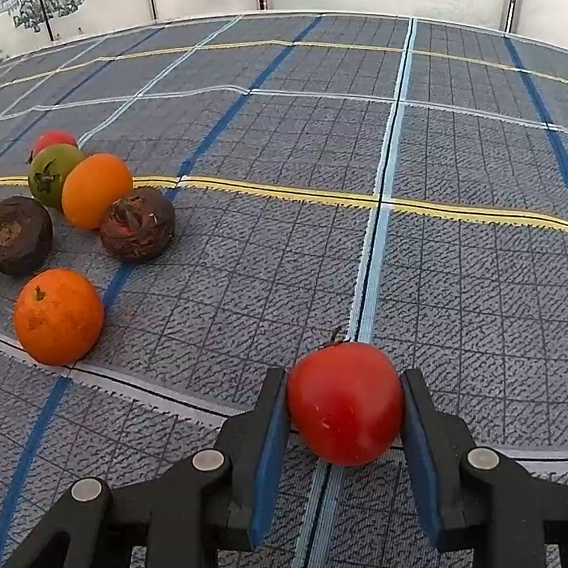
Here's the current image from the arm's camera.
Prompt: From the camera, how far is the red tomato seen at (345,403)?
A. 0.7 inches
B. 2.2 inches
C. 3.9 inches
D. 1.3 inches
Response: C. 3.9 inches

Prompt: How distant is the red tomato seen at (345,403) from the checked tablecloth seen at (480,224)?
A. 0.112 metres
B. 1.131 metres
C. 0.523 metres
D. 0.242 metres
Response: A. 0.112 metres

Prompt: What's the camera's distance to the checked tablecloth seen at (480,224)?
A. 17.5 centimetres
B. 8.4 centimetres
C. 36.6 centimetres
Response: A. 17.5 centimetres

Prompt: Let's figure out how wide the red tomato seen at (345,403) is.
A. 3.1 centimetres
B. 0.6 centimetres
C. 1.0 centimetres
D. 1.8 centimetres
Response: A. 3.1 centimetres

